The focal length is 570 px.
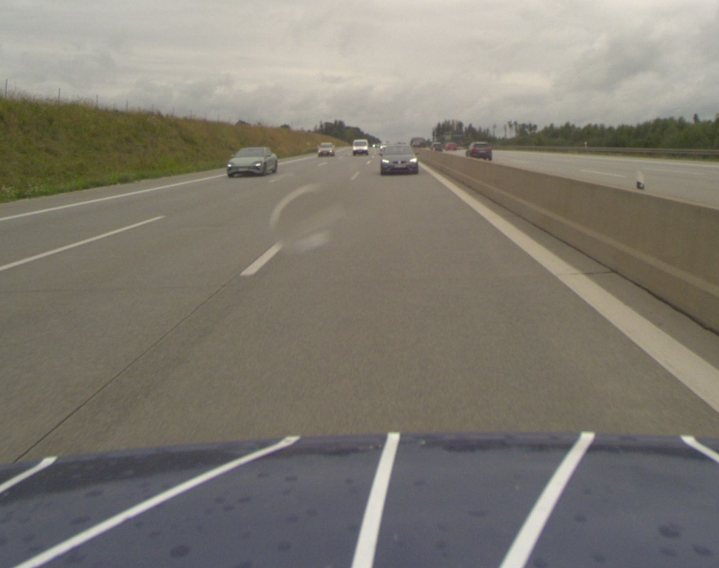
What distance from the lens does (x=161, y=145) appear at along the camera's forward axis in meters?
44.4

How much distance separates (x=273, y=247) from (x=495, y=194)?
659cm

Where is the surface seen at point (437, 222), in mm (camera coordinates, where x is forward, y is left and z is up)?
(11416, -1591, 1233)

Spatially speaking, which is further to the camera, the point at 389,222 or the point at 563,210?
the point at 389,222

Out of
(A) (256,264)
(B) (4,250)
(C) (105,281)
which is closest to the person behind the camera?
(C) (105,281)

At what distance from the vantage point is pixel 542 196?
32.0ft

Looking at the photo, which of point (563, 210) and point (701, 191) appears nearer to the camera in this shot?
point (563, 210)

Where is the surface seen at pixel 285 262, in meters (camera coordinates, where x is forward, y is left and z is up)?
(8.38, 1.03, 0.35)

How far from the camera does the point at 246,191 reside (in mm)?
20510

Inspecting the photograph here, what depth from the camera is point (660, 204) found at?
15108 millimetres

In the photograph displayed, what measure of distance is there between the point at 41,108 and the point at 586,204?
115 feet

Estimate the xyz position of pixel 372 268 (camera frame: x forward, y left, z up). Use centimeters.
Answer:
(769, -19, 23)

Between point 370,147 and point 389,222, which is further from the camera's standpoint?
point 370,147

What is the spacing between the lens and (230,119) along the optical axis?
7273 centimetres

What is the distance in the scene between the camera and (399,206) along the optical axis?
14.1 meters

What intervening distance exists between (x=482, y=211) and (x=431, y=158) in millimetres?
25868

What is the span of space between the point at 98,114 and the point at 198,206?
28320mm

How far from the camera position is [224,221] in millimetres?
12869

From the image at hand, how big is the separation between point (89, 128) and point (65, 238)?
28.0m

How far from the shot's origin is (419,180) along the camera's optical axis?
883 inches

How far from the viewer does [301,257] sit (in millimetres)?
8630

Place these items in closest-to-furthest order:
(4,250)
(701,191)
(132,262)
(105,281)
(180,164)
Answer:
(105,281), (132,262), (4,250), (701,191), (180,164)

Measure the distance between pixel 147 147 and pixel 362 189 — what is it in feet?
91.2
